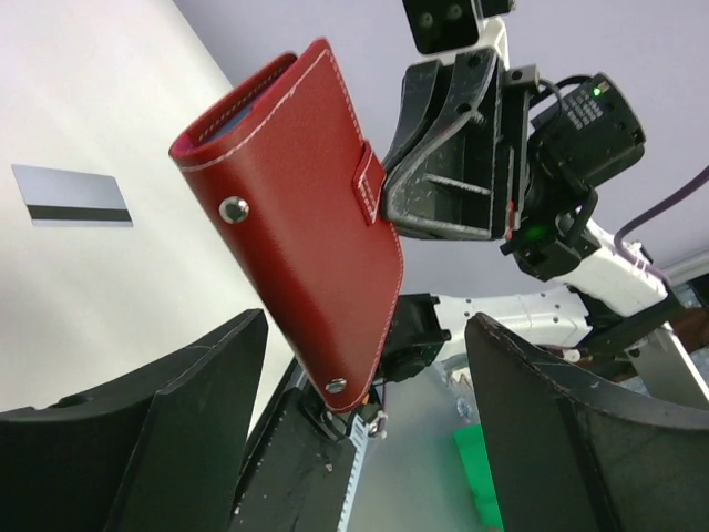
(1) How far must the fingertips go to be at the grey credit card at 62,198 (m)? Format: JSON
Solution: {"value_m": 0.322}
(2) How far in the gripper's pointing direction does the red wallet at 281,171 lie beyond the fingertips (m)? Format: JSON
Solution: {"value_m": 0.006}
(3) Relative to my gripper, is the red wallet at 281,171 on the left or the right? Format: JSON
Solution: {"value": "left"}
